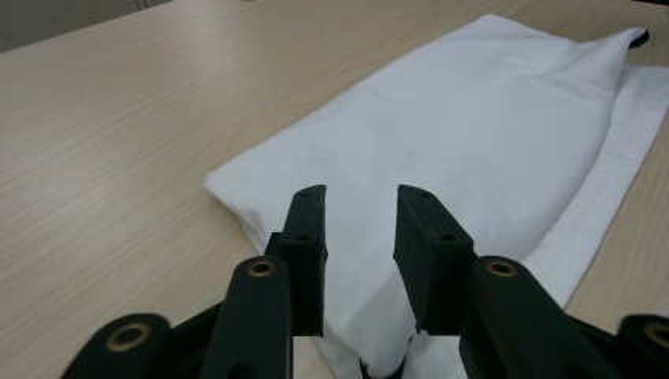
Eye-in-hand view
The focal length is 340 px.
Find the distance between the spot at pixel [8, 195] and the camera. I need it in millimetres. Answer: 216 millimetres
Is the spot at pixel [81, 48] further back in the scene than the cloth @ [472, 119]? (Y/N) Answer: Y
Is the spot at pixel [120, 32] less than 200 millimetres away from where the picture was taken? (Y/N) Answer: N
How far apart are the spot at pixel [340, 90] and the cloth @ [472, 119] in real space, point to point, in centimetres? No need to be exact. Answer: 11 centimetres
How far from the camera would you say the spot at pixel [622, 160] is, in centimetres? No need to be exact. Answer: 22 centimetres
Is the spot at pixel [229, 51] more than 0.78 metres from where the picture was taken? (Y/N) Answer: N
